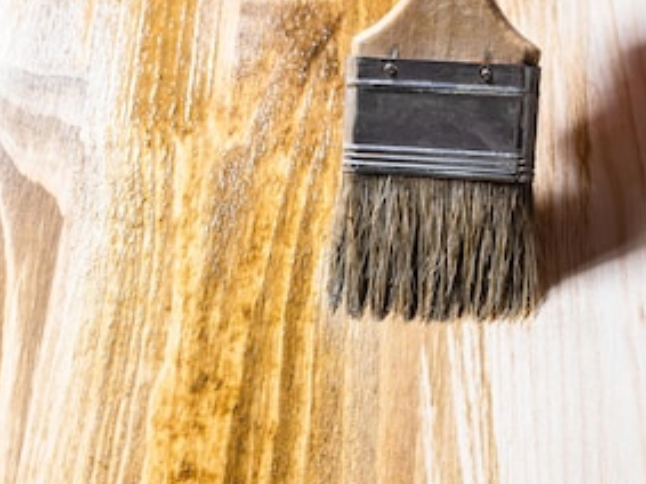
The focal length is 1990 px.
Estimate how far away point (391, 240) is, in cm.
62.5
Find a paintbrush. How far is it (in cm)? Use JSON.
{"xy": [443, 90], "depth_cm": 62.0}
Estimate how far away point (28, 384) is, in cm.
61.7
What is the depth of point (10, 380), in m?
0.62
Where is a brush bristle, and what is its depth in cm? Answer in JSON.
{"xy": [432, 247], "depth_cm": 62.4}
